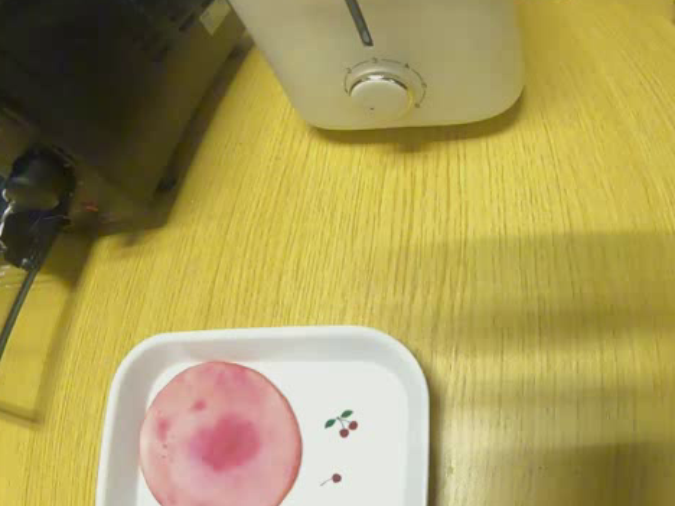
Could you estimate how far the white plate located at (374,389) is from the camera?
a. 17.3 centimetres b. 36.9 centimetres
a
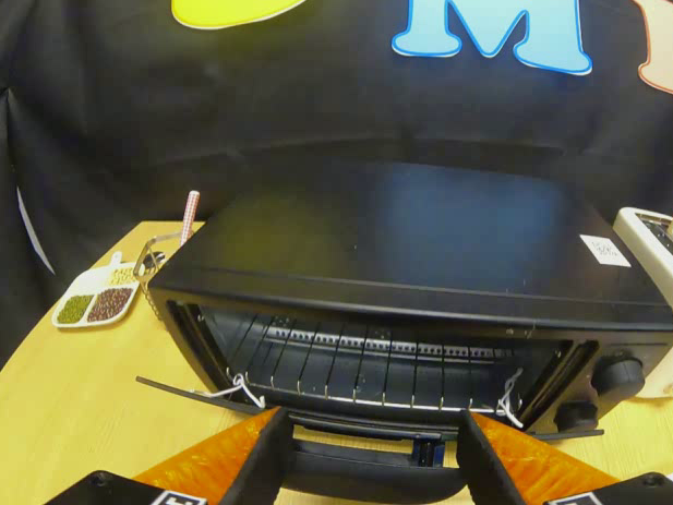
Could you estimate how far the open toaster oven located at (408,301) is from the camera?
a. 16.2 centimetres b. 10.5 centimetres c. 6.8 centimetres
a
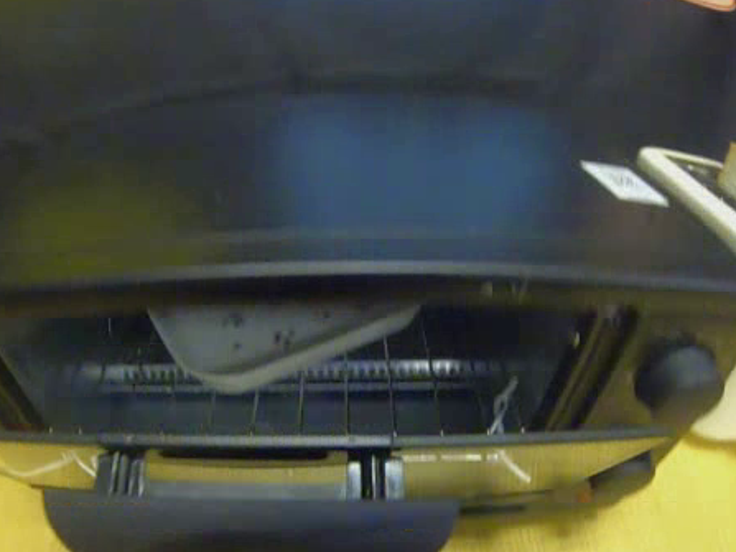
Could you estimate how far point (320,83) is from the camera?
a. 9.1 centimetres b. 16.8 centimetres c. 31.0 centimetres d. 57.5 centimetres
d
